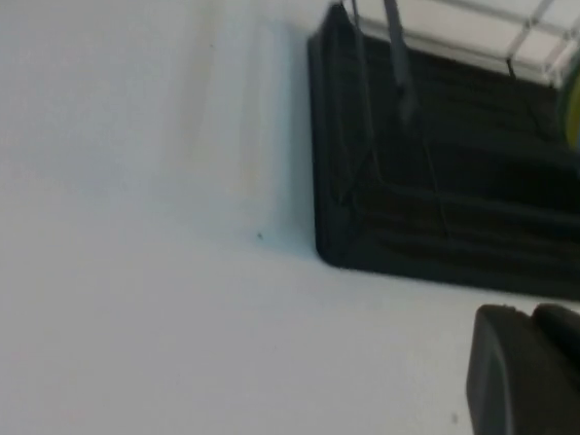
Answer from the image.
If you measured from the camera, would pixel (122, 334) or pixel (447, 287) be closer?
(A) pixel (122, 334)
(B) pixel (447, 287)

A

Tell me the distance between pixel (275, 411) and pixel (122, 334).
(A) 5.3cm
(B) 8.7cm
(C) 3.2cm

B

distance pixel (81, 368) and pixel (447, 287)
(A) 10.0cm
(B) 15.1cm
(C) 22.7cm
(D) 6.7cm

C

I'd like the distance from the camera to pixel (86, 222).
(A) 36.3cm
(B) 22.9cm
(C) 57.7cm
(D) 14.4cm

A

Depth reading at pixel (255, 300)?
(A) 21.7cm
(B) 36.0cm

B

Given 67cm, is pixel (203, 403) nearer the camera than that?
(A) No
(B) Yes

B

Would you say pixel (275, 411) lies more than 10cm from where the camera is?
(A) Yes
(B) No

A

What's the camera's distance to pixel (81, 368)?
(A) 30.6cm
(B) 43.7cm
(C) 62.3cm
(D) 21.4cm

A

